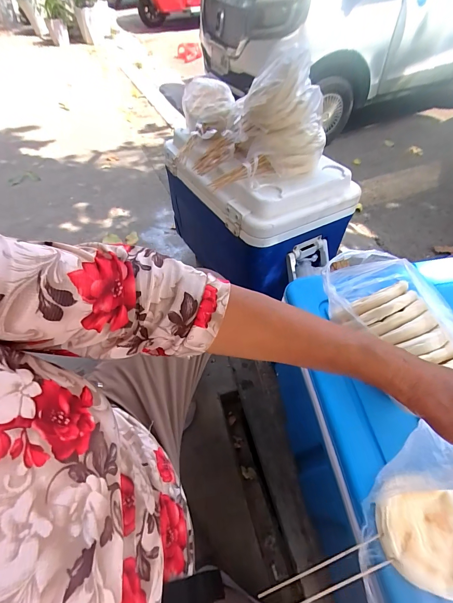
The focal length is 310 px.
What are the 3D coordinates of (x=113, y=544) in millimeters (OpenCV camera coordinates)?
(-78, 167, 216)

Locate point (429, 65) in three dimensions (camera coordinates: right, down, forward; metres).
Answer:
(1.252, -1.458, 1.937)

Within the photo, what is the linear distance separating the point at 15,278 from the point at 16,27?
272.4cm

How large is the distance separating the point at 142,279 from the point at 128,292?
0.02 meters

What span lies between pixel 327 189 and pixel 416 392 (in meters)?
0.55

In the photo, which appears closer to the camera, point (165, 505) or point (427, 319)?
point (165, 505)

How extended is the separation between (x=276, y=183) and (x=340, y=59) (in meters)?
1.27

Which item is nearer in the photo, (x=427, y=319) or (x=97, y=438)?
(x=97, y=438)

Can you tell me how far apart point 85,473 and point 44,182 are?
5.948ft

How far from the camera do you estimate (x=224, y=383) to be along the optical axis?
946 mm

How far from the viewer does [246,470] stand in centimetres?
79.9

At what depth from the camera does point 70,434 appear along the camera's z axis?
0.22 m

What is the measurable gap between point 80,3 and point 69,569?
235.9 centimetres

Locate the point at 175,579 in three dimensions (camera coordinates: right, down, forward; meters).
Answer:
(-0.052, 0.283, 0.318)

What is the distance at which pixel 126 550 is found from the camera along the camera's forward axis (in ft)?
0.82

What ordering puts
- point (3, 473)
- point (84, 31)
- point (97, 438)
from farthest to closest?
point (84, 31) → point (97, 438) → point (3, 473)

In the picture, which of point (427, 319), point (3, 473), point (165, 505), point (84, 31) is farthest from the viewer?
point (84, 31)

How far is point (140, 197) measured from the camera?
159.9 centimetres

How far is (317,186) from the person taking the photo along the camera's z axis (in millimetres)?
693

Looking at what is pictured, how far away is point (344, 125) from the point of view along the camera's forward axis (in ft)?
7.41

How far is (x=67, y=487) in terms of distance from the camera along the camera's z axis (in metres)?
0.20

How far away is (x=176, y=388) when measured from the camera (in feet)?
1.63
